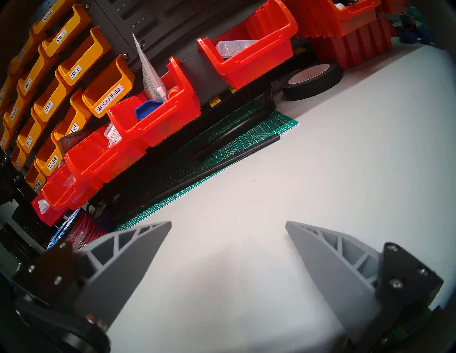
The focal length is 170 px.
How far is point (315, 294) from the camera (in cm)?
8.9
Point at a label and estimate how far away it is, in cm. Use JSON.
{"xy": [119, 88], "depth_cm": 25.8}
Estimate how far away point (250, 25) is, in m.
0.238
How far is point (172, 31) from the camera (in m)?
0.286
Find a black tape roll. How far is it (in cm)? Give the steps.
Location: (304, 83)
Opposite edges: (282, 91), (342, 70)
Size in pixels = √((342 − 282)² + (91 − 70)²) = 64 px
Physical size ≈ 11.0 cm
Distance from the camera = focal length × physical size / size in pixels = 170 × 11.0 / 64 = 29.2 cm
